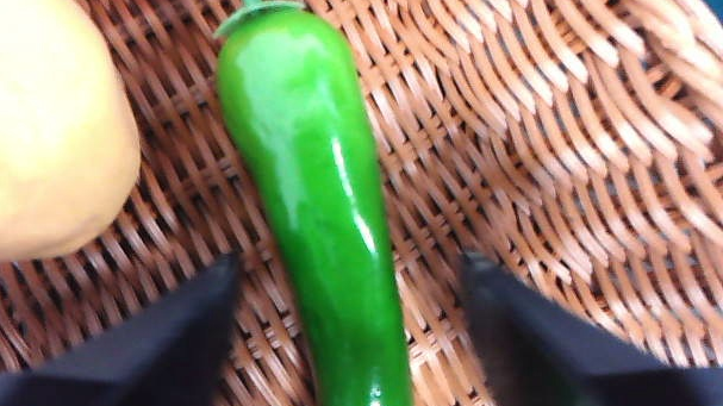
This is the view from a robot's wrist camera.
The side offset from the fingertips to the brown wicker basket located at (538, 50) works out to 0.05 metres to the right.
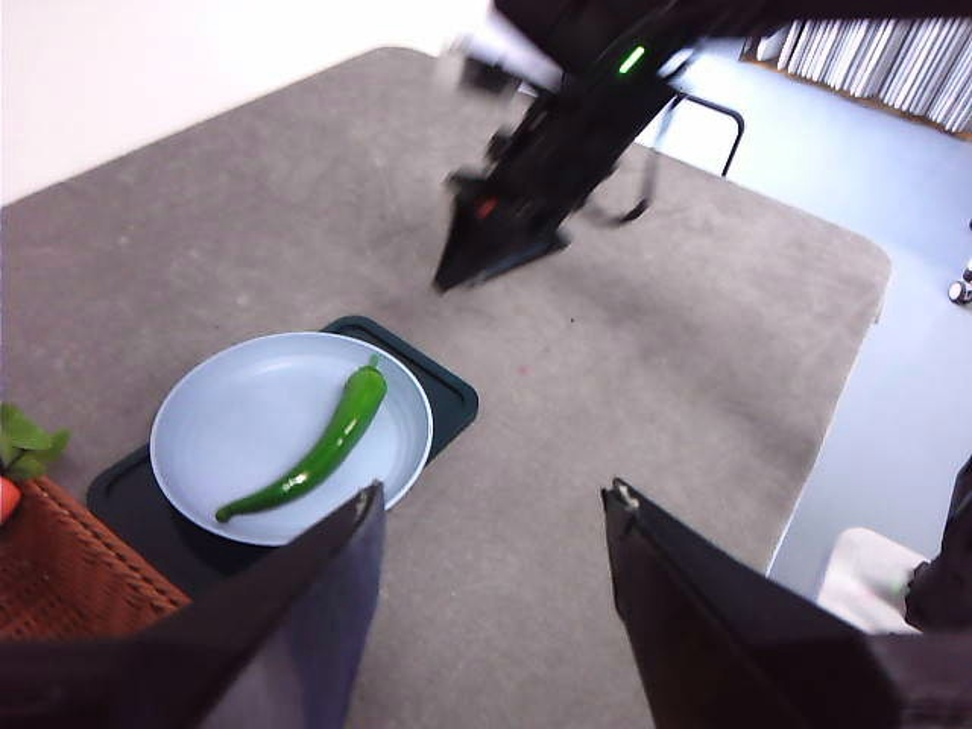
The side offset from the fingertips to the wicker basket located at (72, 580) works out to 0.27 metres to the left.
